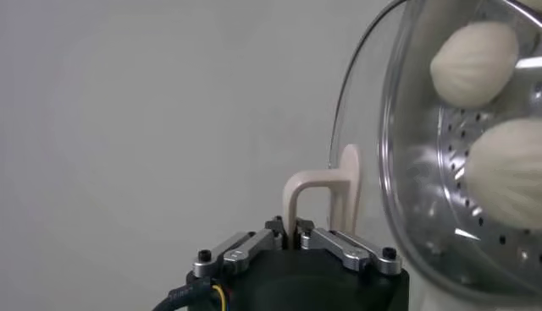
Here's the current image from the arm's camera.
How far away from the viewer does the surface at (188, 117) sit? 52.6cm
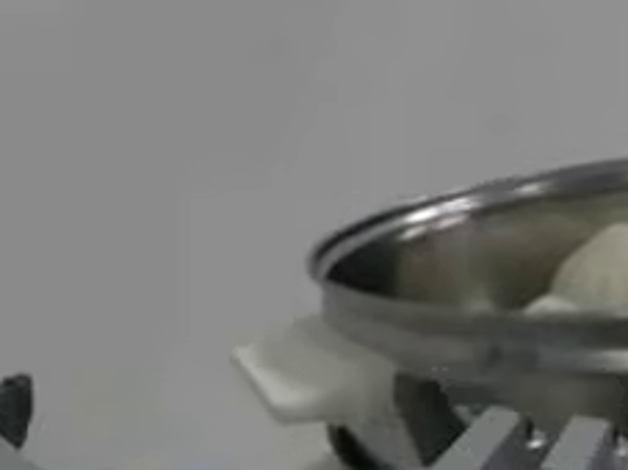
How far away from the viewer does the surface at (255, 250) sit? 67.4cm
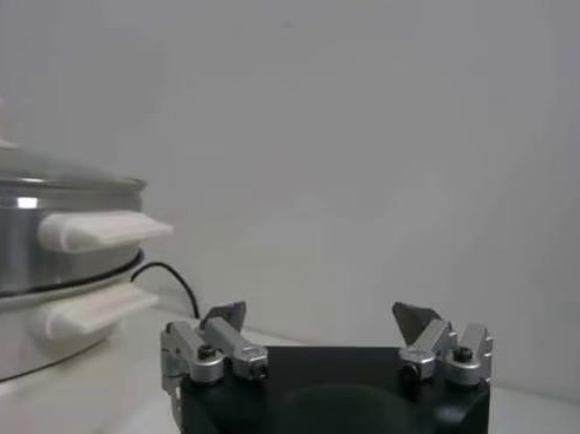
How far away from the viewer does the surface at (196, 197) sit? 62.2cm
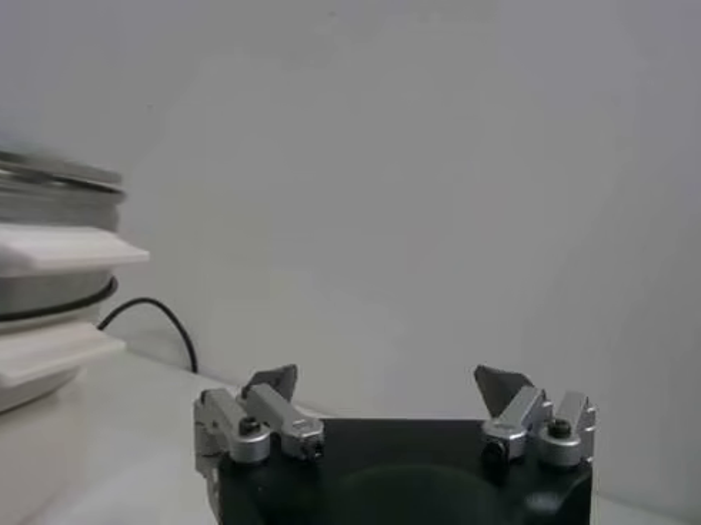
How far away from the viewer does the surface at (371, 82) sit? 52.7cm
